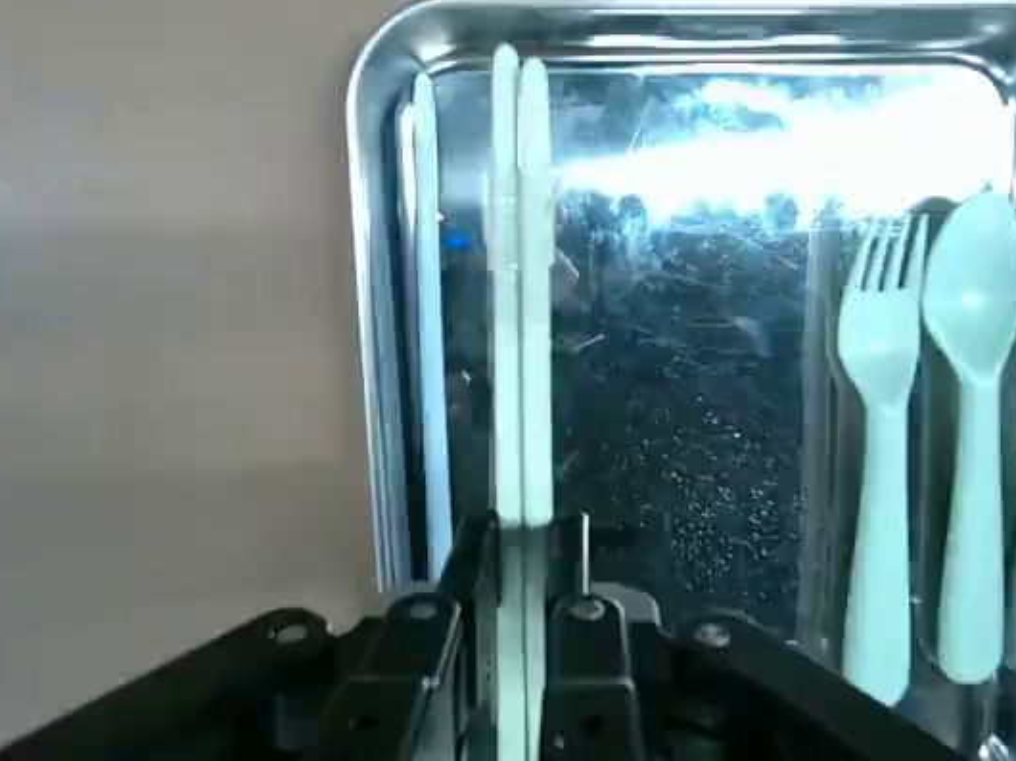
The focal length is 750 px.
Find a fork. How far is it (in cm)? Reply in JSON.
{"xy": [880, 305], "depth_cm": 22.1}
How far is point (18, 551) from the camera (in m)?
0.208
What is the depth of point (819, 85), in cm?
21.6
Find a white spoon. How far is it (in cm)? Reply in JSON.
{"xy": [974, 273], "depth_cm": 22.0}
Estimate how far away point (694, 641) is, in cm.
10.3
